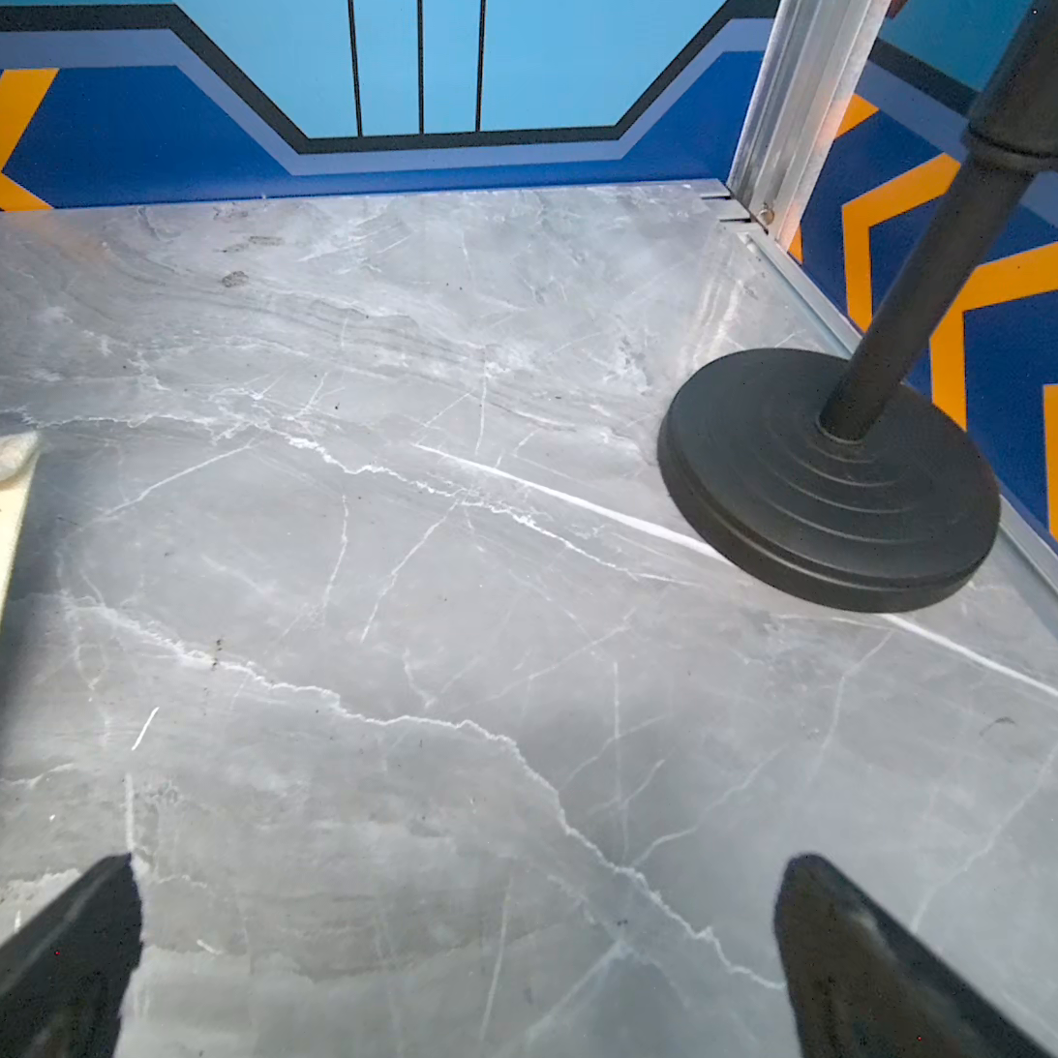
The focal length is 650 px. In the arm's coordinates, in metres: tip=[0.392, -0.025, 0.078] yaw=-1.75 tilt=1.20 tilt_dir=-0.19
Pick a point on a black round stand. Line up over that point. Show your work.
Black round stand: pixel (858, 524)
Going straight down, the gripper lands at: (457, 983)
Gap right in the image ~ 0.127 m
Gap up in the image ~ 0.116 m
Image right, in the arm's axes = (cos(yaw), sin(yaw)) = (cos(-1.75), sin(-1.75)) = (-0.178, -0.984)
Image up, in the arm's axes = (-sin(yaw), cos(yaw)) = (0.984, -0.178)
Move = gap right * image right + gap up * image up = 0.127 * (-0.178, -0.984) + 0.116 * (0.984, -0.178) = (0.092, -0.146) m
New position = tip + move = (0.392, -0.025) + (0.092, -0.146) = (0.484, -0.171) m
Length of the move = sqrt(0.092**2 + (-0.146)**2) = 0.173 m
Lined up before the move (within 0.02 m)? 0.173 >= 0.02, so no
